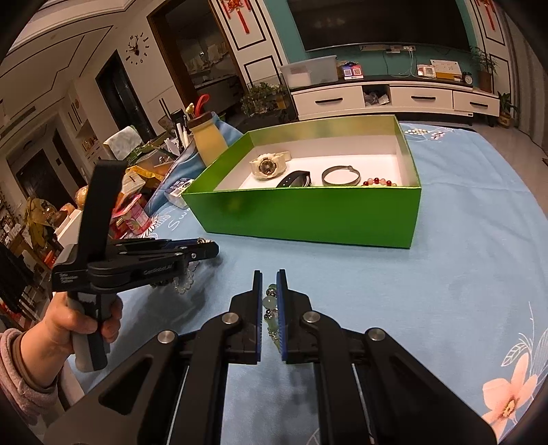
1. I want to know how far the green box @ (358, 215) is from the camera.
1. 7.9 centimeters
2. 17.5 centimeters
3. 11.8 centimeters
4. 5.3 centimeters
2. 17.5 centimeters
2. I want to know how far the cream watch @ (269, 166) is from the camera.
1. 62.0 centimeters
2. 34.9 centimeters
2. 34.9 centimeters
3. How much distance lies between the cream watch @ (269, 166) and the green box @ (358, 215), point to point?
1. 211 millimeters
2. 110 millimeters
1. 211 millimeters
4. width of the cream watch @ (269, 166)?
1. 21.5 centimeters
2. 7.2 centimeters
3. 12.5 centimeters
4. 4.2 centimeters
4. 4.2 centimeters
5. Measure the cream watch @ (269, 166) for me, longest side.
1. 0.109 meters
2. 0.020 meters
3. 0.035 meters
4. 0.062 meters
4. 0.062 meters
